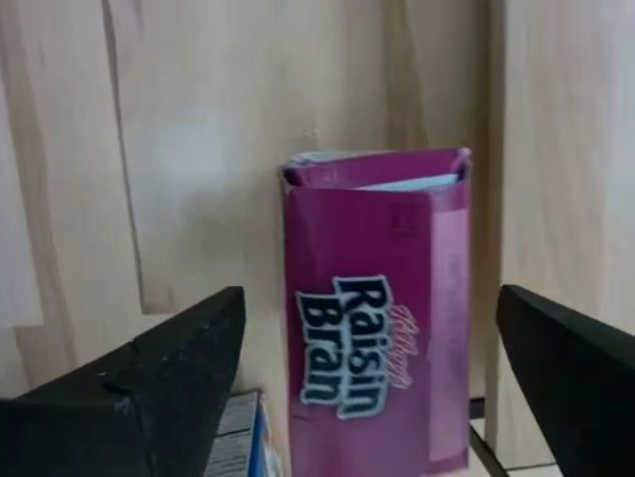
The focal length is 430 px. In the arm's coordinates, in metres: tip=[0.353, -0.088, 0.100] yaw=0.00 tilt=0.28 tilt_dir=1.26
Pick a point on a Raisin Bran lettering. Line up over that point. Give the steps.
Raisin Bran lettering: pixel (345, 318)
Where the gripper would land: (382, 309)
Error right in the picture ≈ -0.012 m
Error up in the picture ≈ 0.005 m (measured in the arm's xy plane; from this camera angle, the point appears below the landing spot)
Picture right, in the arm's axes = (cos(yaw), sin(yaw)) = (cos(0.00), sin(0.00)) = (1.000, 0.000)
Picture up, in the arm's axes = (-sin(yaw), cos(yaw)) = (0.000, 1.000)
Move = error right × picture right + error up × picture up = -0.012 × (1.000, 0.000) + 0.005 × (0.000, 1.000) = (-0.012, 0.005) m
New position = tip + move = (0.353, -0.088) + (-0.012, 0.005) = (0.341, -0.083) m
Distance to move = √((-0.012)² + 0.005²) = 0.013 m
Lined up before the move (within 0.02 m)? 0.013 < 0.02, so yes
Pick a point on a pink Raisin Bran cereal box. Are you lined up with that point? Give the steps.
Pink Raisin Bran cereal box: pixel (377, 244)
Where the gripper would land: (382, 309)
Error right in the picture ≈ -0.006 m
Error up in the picture ≈ 0.020 m
Picture right, in the arm's axes = (cos(yaw), sin(yaw)) = (cos(0.00), sin(0.00)) = (1.000, 0.000)
Picture up, in the arm's axes = (-sin(yaw), cos(yaw)) = (0.000, 1.000)
Move = error right × picture right + error up × picture up = -0.006 × (1.000, 0.000) + 0.020 × (0.000, 1.000) = (-0.006, 0.020) m
New position = tip + move = (0.353, -0.088) + (-0.006, 0.020) = (0.347, -0.068) m
Distance to move = √((-0.006)² + 0.020²) = 0.021 m
Lined up (within 0.02 m)? 0.021 ≥ 0.02, so no
